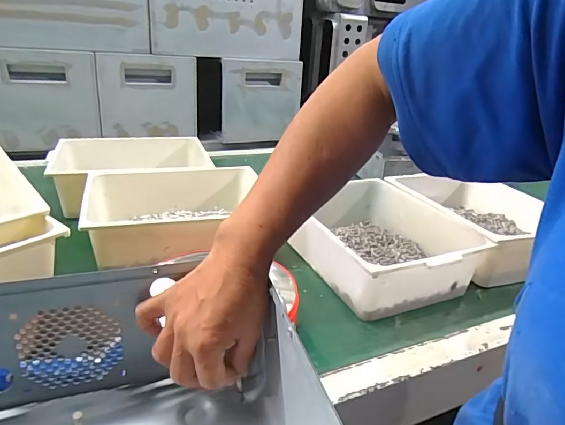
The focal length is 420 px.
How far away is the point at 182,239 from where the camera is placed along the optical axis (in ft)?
2.429

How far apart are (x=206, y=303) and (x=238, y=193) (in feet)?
2.303

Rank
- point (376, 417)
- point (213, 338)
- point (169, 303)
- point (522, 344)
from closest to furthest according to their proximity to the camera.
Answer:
point (522, 344) → point (213, 338) → point (169, 303) → point (376, 417)

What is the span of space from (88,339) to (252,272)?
154 millimetres

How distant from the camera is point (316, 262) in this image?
2.515 feet

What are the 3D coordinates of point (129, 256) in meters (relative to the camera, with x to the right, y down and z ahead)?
(-0.258, 0.073, 0.724)

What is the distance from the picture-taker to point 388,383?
555 mm

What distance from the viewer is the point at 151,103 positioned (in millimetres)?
1398

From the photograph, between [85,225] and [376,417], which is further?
[85,225]

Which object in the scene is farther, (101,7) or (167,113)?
(167,113)

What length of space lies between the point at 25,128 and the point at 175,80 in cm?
47.2

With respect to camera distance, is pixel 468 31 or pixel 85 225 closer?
pixel 468 31

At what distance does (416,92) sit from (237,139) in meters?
1.304

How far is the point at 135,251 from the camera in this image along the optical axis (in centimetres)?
72.4

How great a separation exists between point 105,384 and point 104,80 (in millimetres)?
1177

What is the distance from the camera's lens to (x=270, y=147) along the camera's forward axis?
1546 millimetres

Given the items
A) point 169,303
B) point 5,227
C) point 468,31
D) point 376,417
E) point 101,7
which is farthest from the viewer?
point 101,7

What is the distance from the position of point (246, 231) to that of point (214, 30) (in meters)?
1.249

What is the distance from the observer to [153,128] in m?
1.436

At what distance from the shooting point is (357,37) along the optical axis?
4.940 feet

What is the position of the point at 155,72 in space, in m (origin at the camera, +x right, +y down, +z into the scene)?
(-0.415, -0.460, 1.365)

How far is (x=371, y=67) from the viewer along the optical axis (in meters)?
0.309

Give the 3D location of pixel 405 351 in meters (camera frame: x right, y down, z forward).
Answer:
(0.179, 0.200, 0.611)
